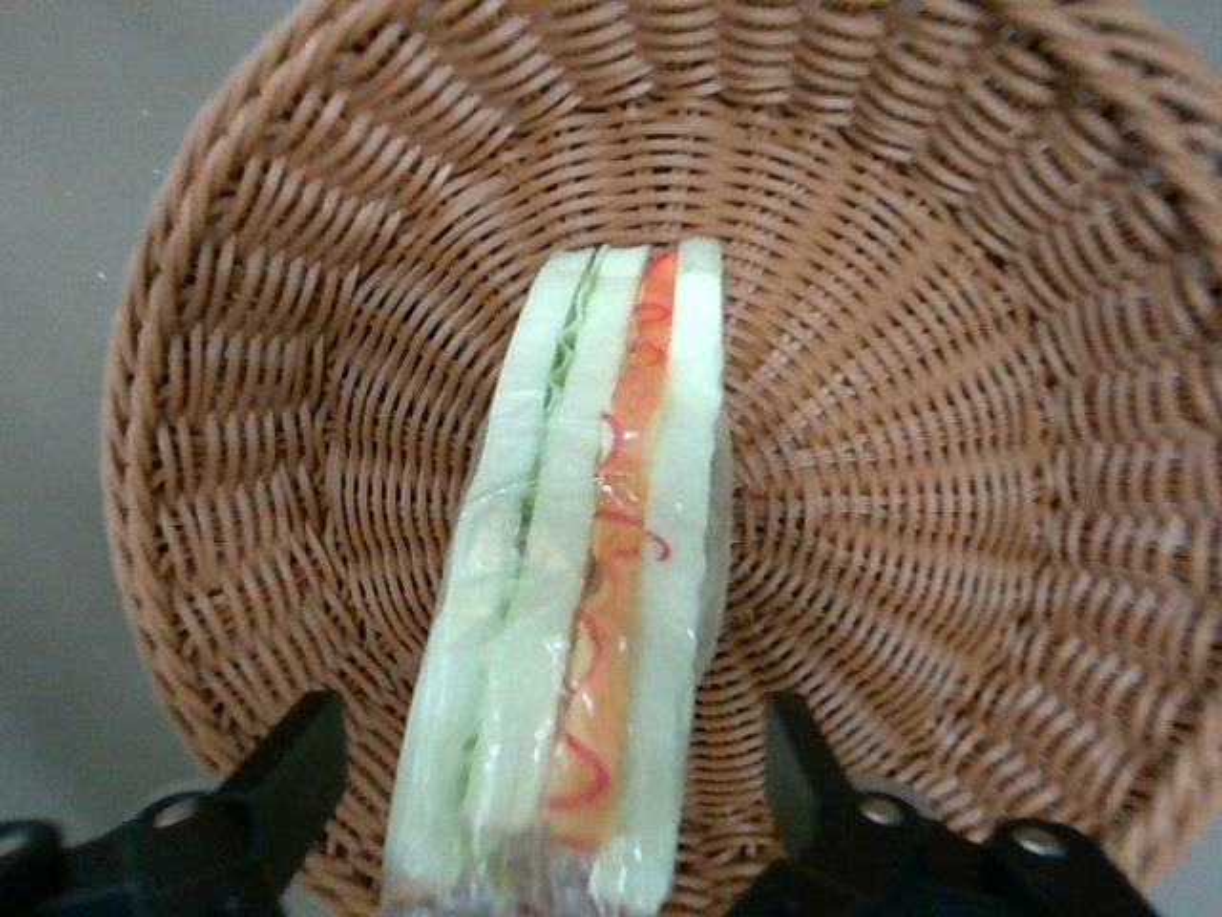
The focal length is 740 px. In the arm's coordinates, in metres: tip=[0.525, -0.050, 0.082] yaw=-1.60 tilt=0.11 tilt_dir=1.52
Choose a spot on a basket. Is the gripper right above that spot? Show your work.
Basket: at (961, 199)
Where the gripper would land: (561, 705)
Gap right in the picture ≈ 0.097 m
Gap up in the picture ≈ 0.115 m
Picture right, in the arm's axes = (cos(yaw), sin(yaw)) = (cos(-1.60), sin(-1.60)) = (-0.029, -1.000)
Picture up, in the arm's axes = (-sin(yaw), cos(yaw)) = (1.000, -0.029)
Move = gap right · picture right + gap up · picture up = 0.097 · (-0.029, -1.000) + 0.115 · (1.000, -0.029) = (0.112, -0.100) m
Target = tip + move = (0.525, -0.050) + (0.112, -0.100) = (0.637, -0.150) m
Length of the move = √(0.112² + (-0.100)²) = 0.150 m
Lined up (within 0.02 m)? 0.150 ≥ 0.02, so no
